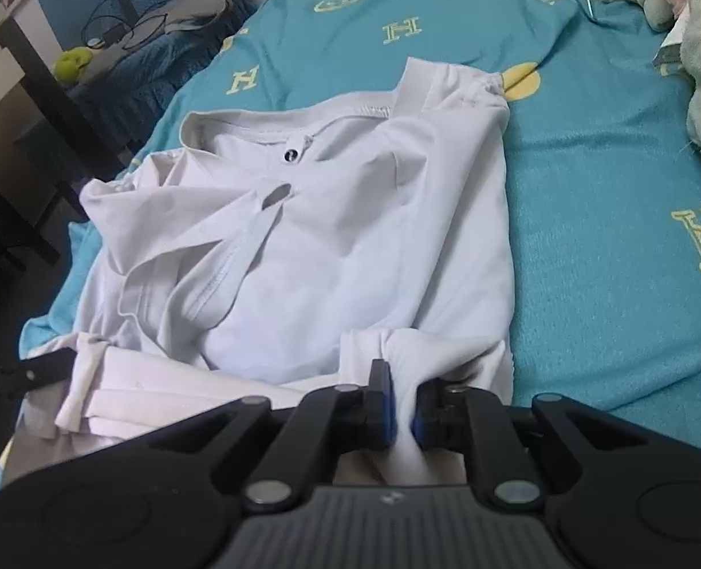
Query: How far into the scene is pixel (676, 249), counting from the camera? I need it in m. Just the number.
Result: 0.177
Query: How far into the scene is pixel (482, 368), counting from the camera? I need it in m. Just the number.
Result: 0.119
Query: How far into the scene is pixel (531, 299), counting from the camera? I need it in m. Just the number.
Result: 0.183
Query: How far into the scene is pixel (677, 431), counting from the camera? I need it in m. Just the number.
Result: 0.131
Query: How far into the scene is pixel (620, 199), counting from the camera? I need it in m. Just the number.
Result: 0.201
